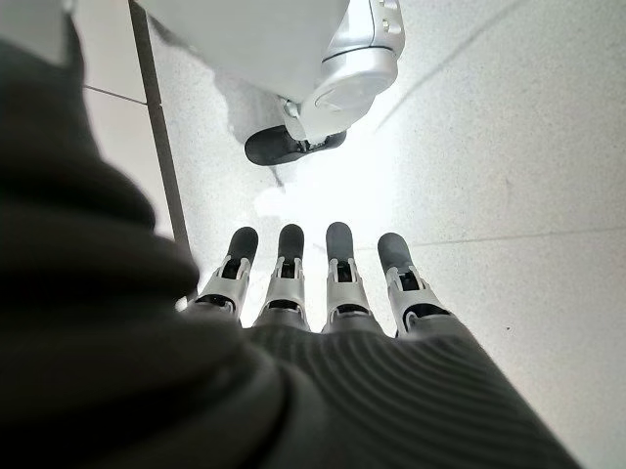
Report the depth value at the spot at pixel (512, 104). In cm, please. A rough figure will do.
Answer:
The spot at pixel (512, 104) sits about 51cm away.
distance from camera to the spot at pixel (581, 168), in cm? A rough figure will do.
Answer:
Somewhere near 52cm.
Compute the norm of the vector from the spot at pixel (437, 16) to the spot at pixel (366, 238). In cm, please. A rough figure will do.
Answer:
They're about 40cm apart.
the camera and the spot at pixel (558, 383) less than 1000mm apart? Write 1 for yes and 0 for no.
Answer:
1
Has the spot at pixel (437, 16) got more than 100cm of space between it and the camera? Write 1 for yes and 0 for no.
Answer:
0
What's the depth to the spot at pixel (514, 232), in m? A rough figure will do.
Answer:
The camera is 0.55m from the spot at pixel (514, 232).
